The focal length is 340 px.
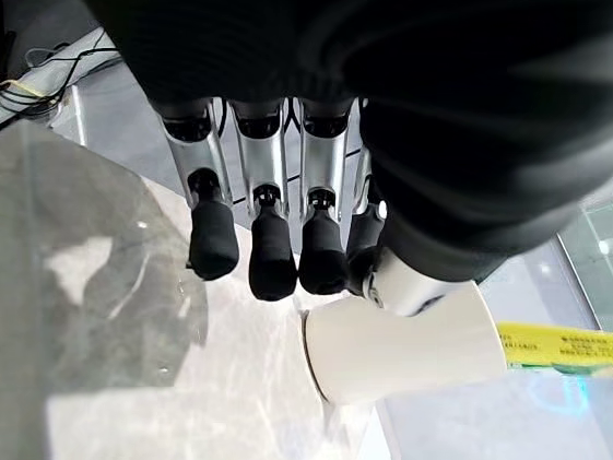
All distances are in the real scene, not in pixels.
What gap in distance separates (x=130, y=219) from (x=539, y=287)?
22.35 inches

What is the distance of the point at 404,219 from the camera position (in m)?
0.07

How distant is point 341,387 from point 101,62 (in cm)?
89.0

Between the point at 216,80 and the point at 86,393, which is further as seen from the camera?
the point at 86,393

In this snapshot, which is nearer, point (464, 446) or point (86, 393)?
point (86, 393)

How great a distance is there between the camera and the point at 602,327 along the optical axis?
480 mm

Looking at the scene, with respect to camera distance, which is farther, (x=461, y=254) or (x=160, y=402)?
(x=160, y=402)

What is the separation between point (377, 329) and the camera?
261mm

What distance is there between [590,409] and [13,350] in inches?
25.52

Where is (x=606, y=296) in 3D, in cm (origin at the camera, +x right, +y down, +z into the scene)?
(42.7, 9.5, 48.3)

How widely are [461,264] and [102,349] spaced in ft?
0.36

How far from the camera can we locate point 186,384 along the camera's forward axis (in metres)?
0.14

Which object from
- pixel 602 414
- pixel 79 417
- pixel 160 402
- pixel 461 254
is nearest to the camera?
pixel 461 254

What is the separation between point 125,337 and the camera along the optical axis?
0.12 m

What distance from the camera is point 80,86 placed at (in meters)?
0.81

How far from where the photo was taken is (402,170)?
66 mm

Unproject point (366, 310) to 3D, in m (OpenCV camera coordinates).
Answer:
(0.048, 0.065, 0.270)

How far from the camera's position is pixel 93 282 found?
11.5cm

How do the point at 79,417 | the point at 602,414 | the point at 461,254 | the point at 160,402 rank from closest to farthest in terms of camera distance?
the point at 461,254, the point at 79,417, the point at 160,402, the point at 602,414

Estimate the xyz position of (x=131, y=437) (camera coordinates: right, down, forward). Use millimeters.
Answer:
(-57, 68, 107)

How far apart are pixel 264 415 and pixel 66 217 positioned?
0.14 m

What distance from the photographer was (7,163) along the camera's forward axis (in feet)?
0.37

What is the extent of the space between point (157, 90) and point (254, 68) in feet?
0.10
